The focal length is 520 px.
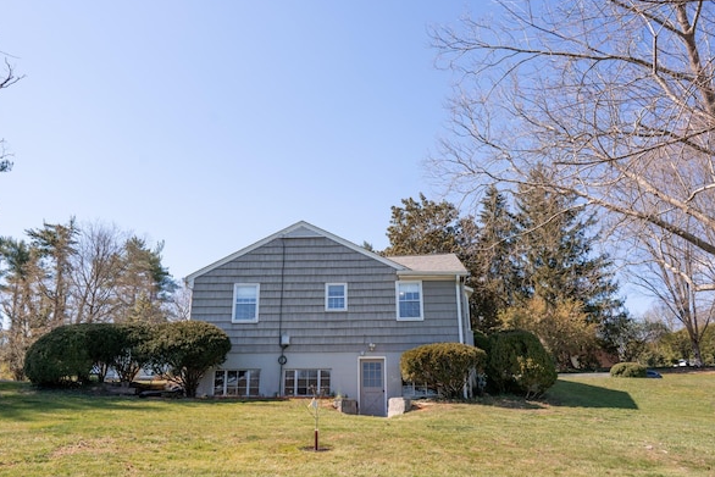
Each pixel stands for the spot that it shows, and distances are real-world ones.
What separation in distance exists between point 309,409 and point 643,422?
7.74 meters

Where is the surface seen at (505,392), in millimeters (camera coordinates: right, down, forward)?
(4474, 4641, 15908)

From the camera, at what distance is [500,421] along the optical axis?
1130cm

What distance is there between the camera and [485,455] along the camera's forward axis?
7920 millimetres

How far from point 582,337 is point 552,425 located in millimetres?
21174

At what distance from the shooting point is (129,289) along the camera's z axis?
33750mm

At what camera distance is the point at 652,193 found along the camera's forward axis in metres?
6.59

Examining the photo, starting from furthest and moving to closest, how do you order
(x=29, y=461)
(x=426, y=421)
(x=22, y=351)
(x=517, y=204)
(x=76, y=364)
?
(x=22, y=351)
(x=76, y=364)
(x=426, y=421)
(x=517, y=204)
(x=29, y=461)

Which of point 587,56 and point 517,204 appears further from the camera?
point 517,204

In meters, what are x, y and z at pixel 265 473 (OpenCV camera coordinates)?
(-1.12, 2.85, 6.38)

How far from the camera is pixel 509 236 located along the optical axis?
768 centimetres

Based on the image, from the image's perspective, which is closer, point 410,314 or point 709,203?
point 709,203

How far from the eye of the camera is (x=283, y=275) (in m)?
17.0

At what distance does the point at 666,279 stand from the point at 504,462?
16.7 meters

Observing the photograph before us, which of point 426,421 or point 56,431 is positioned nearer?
point 56,431

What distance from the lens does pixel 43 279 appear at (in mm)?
30572

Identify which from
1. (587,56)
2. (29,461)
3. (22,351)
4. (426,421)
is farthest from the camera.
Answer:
(22,351)

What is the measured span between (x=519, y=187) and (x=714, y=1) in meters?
3.22

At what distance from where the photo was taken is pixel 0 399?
12.6 m

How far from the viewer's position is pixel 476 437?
9.30 m

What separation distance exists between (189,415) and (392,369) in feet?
22.3

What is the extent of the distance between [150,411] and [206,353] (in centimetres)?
346

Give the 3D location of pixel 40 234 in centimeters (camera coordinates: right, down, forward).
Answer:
(-2134, -25, 3516)
